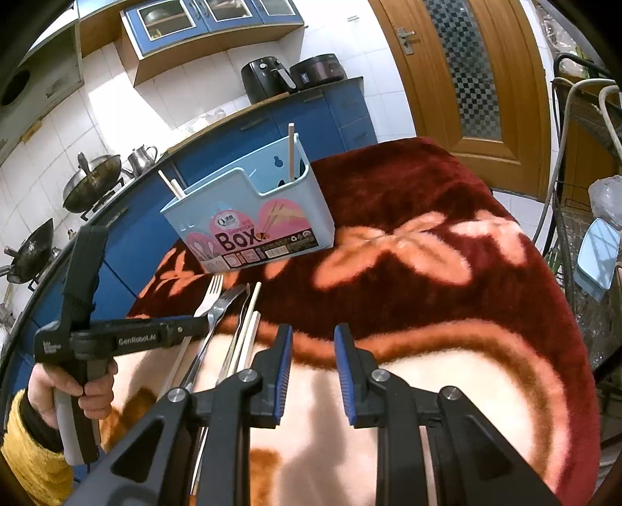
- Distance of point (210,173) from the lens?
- about 753 millimeters
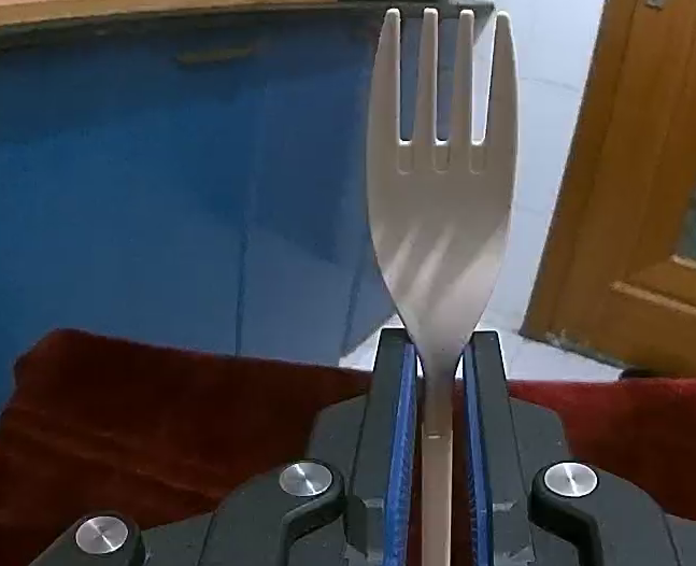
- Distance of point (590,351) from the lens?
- about 1604 millimeters
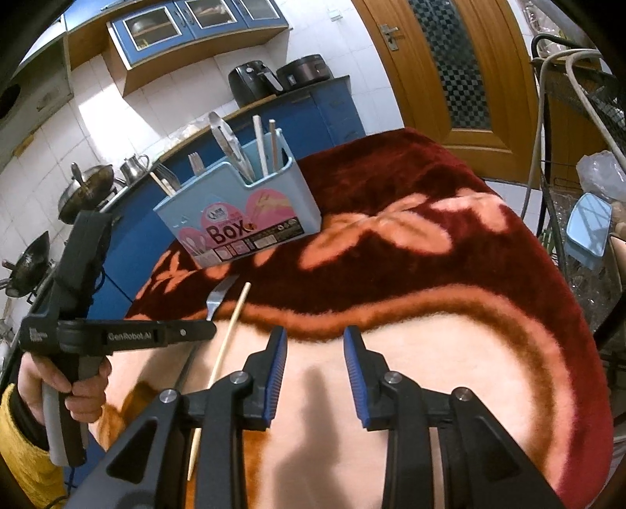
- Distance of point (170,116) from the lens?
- about 946 millimeters
